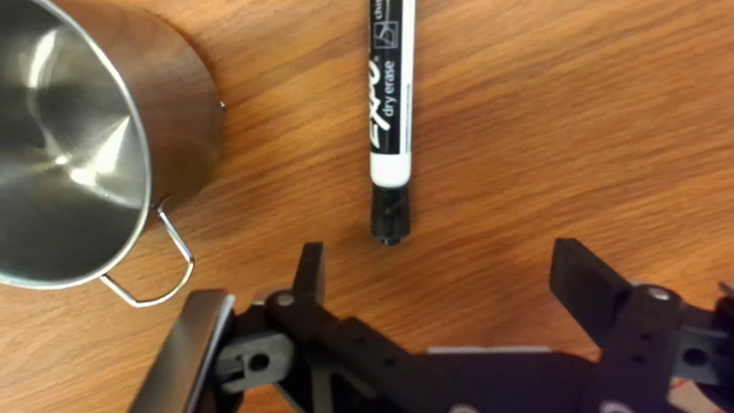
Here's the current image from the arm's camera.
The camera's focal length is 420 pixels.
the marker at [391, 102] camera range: 17.3 cm.
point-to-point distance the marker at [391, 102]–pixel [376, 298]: 10.3 cm.
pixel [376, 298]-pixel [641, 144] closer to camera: Pixel [641, 144].
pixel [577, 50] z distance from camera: 17.4 cm.
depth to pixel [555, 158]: 19.0 cm.
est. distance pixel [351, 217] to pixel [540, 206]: 9.0 cm.
